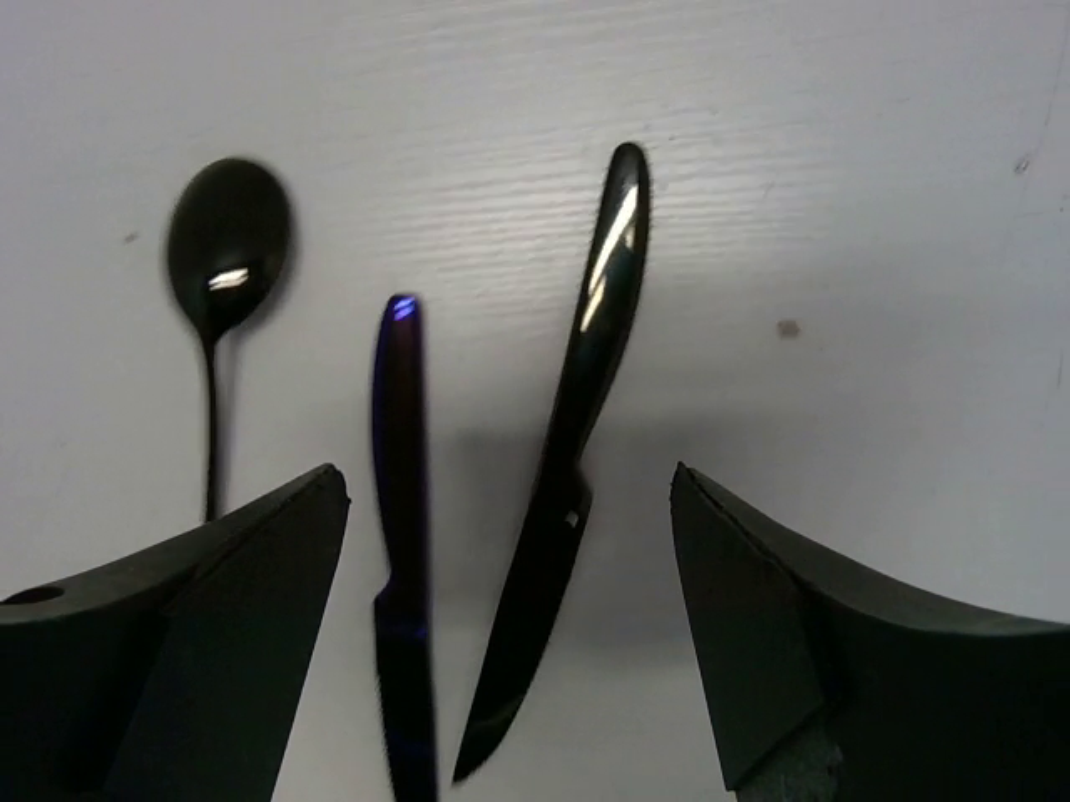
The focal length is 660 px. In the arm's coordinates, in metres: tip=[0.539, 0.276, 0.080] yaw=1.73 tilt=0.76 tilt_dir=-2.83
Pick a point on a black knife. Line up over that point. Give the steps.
Black knife: pixel (577, 435)
Where the gripper would land: (542, 439)
Error right in the image ≈ 0.011 m
Error up in the image ≈ 0.002 m
Image right, in the arm's axes = (cos(yaw), sin(yaw)) = (cos(1.73), sin(1.73)) = (-0.159, 0.987)
Image up, in the arm's axes = (-sin(yaw), cos(yaw)) = (-0.987, -0.159)
Move = error right · image right + error up · image up = 0.011 · (-0.159, 0.987) + 0.002 · (-0.987, -0.159) = (-0.004, 0.011) m
Target = tip + move = (0.539, 0.276) + (-0.004, 0.011) = (0.535, 0.287) m
Length of the move = √((-0.004)² + 0.011²) = 0.012 m
Already lined up (within 0.02 m)? 0.012 < 0.02, so yes
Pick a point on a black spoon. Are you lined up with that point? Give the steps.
Black spoon: pixel (231, 226)
Where the gripper would land: (542, 439)
Error right in the image ≈ -0.095 m
Error up in the image ≈ 0.065 m
Image right, in the arm's axes = (cos(yaw), sin(yaw)) = (cos(1.73), sin(1.73)) = (-0.159, 0.987)
Image up, in the arm's axes = (-sin(yaw), cos(yaw)) = (-0.987, -0.159)
Move = error right · image right + error up · image up = -0.095 · (-0.159, 0.987) + 0.065 · (-0.987, -0.159) = (-0.049, -0.104) m
Target = tip + move = (0.539, 0.276) + (-0.049, -0.104) = (0.490, 0.172) m
Length of the move = √((-0.049)² + (-0.104)²) = 0.115 m
Lined up (within 0.02 m)? 0.115 ≥ 0.02, so no
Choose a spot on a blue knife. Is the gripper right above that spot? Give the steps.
Blue knife: pixel (403, 553)
Where the gripper would land: (542, 439)
Error right in the image ≈ -0.047 m
Error up in the image ≈ -0.040 m
Image right, in the arm's axes = (cos(yaw), sin(yaw)) = (cos(1.73), sin(1.73)) = (-0.159, 0.987)
Image up, in the arm's axes = (-sin(yaw), cos(yaw)) = (-0.987, -0.159)
Move = error right · image right + error up · image up = -0.047 · (-0.159, 0.987) + (-0.040) · (-0.987, -0.159) = (0.047, -0.040) m
Target = tip + move = (0.539, 0.276) + (0.047, -0.040) = (0.586, 0.236) m
Length of the move = √(0.047² + (-0.040)²) = 0.062 m
Lined up (within 0.02 m)? 0.062 ≥ 0.02, so no
